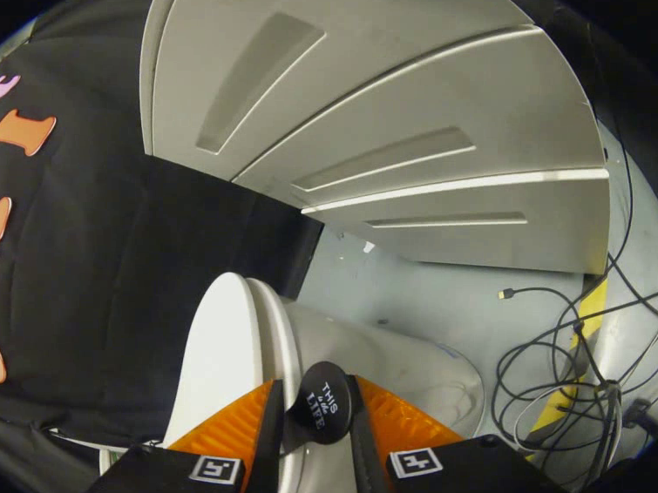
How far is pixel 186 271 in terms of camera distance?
114.0cm

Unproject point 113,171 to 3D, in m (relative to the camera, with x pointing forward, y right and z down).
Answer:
(0.797, -0.808, -0.353)

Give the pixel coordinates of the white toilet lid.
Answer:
(220,355)

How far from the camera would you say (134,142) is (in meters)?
0.821

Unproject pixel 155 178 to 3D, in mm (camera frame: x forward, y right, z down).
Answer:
(934, -681, -324)

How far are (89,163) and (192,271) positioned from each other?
0.730 metres

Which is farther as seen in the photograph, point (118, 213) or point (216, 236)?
point (216, 236)

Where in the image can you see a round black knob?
(322,402)

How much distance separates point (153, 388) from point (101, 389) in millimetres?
330

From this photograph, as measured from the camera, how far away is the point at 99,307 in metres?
0.860

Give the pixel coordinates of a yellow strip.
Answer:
(594, 303)

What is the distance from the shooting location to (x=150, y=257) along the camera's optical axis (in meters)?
1.002

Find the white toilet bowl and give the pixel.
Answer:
(407, 363)

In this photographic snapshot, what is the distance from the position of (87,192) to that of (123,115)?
371mm

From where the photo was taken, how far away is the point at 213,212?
3.815ft

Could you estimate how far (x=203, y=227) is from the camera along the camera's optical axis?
1.147 metres

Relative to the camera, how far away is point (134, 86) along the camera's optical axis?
0.720 meters

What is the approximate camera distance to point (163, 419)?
1187 millimetres

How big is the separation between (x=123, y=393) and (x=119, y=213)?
110.8cm
